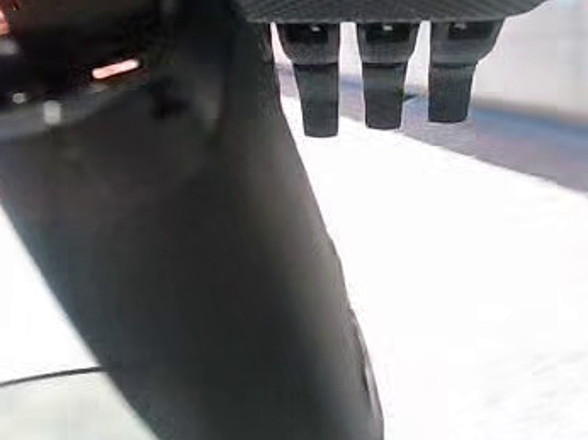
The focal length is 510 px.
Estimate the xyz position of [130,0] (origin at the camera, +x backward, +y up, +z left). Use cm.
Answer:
(-5.9, 2.6, 1.9)

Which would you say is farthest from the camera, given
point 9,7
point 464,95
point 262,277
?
point 464,95

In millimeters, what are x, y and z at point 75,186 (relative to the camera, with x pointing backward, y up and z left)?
(-64, 4, 26)

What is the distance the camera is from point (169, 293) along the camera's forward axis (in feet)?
0.25

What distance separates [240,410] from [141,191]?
0.04 meters

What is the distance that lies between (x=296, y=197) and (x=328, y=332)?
0.088ft

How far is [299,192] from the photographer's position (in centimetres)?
8.2

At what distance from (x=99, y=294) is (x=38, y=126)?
26 millimetres

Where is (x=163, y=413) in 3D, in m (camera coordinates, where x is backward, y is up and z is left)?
(-0.088, -0.030, 0.020)

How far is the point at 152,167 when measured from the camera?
0.216 ft

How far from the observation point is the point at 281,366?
0.291ft

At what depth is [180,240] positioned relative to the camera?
7.2cm

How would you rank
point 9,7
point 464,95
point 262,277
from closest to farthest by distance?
point 9,7
point 262,277
point 464,95

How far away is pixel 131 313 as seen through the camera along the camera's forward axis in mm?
76

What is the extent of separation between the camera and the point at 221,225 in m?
0.07

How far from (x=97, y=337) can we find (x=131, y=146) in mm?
31

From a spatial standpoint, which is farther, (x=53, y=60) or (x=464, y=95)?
(x=464, y=95)

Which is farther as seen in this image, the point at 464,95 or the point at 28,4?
the point at 464,95

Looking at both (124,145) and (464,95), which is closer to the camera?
(124,145)

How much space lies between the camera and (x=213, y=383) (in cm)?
8.5

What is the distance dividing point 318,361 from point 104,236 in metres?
0.04

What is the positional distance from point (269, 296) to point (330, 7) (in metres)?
0.04

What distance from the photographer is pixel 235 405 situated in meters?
0.09
